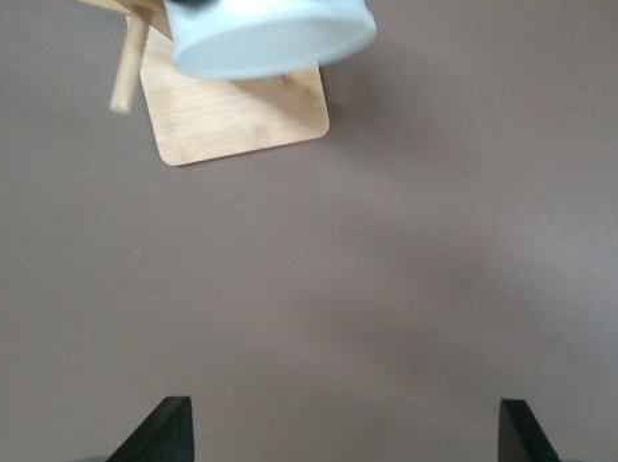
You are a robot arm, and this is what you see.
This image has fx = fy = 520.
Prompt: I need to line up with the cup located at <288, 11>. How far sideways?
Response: Left: 25 millimeters.

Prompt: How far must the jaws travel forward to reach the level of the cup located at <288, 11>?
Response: 51 millimeters.

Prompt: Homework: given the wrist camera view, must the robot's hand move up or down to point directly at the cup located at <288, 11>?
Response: Up.

